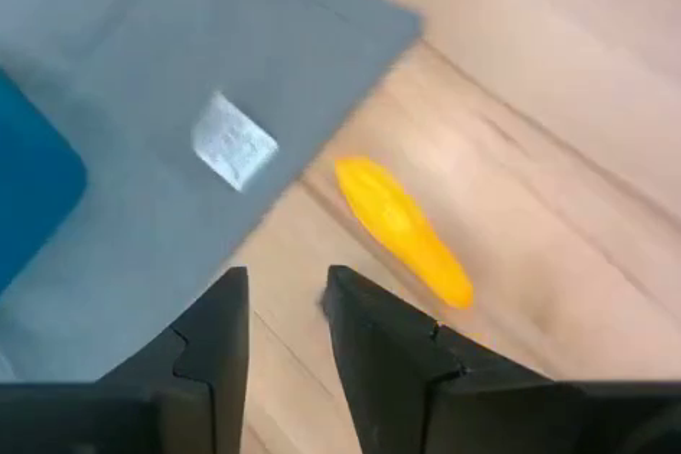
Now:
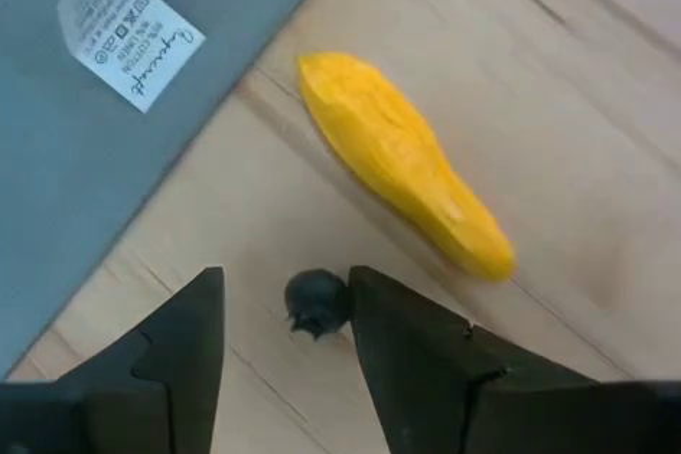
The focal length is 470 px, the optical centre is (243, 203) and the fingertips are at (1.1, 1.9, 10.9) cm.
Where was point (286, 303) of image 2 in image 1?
[325, 317]
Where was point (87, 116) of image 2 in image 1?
[203, 192]
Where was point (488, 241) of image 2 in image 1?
[456, 279]
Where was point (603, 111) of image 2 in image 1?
[541, 202]
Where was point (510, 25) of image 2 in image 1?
[479, 144]
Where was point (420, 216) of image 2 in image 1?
[415, 264]
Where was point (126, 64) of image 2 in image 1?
[229, 160]
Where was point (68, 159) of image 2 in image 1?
[189, 218]
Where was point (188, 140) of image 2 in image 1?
[267, 209]
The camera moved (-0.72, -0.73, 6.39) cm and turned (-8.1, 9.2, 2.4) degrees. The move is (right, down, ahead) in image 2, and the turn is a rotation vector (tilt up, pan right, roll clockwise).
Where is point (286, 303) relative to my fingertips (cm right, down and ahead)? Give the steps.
Same point in image 1: (325, 317)
Lens distortion: small
Without the rotation = (325, 317) rotated by (8.1, -9.2, -2.4) degrees = (251, 245)
Disparity in y = 245 - 303 = -58 px
Pixels from centre = 245 - 203 = 42 px
Depth = (focal length * move down - pixels from centre * move ahead) / disparity = (470 * (-0.73) - 42 * 6.39) / (-58) = (-343.1 - 268.38) / (-58) = -611.48 / (-58) = 10.5 cm
Right of the camera = (x - centre x) * depth / focal length = (286 - 243) * 10.5 / 470 = 1.0 cm
Down from the camera = (y - centre y) * depth / focal length = (303 - 203) * 10.5 / 470 = 2.2 cm
From the fingertips = (right, down, depth) - fingertips = (1.0, 2.2, 10.5) - (1.1, 1.9, 10.9) = (-0.1, 0.3, -0.4) cm
Between the fingers? yes
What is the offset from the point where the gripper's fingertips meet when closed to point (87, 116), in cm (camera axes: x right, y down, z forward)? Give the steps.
Same point in image 1: (203, 192)
Lens distortion: small
Without the rotation = (203, 192) rotated by (8.1, -9.2, -2.4) degrees = (122, 127)
Disparity in x = 122 - 87 = 35 px
Pixels from centre = 122 - 243 = -121 px
Depth = (focal length * move right - pixels from centre * move ahead) / disparity = (470 * (-0.72) - (-121) * 6.39) / 35 = (-338.4 - (-773.19)) / 35 = 434.79 / 35 = 12.4 cm
Right of the camera = (x - centre x) * depth / focal length = (87 - 243) * 12.4 / 470 = -4.1 cm
Down from the camera = (y - centre y) * depth / focal length = (116 - 203) * 12.4 / 470 = -2.3 cm
From the fingertips = (right, down, depth) - fingertips = (-4.1, -2.3, 12.4) - (1.1, 1.9, 10.9) = (-5.2, -4.2, 1.5) cm
Between the fingers? no
